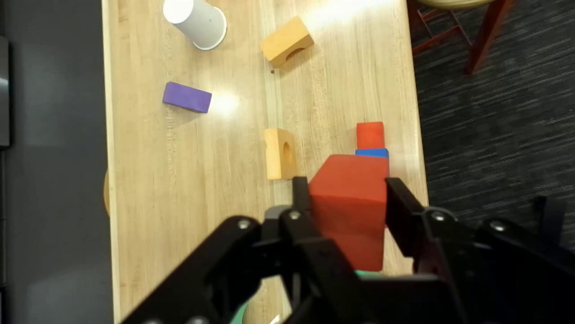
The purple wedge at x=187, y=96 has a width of 0.04 m.
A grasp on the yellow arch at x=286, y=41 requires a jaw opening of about 0.04 m.
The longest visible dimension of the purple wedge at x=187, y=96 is 0.08 m.
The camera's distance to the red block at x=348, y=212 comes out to 0.14 m.
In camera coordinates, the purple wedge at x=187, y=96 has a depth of 0.58 m.
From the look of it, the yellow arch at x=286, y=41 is 0.51 m from the camera.
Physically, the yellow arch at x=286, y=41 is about 0.08 m in length.
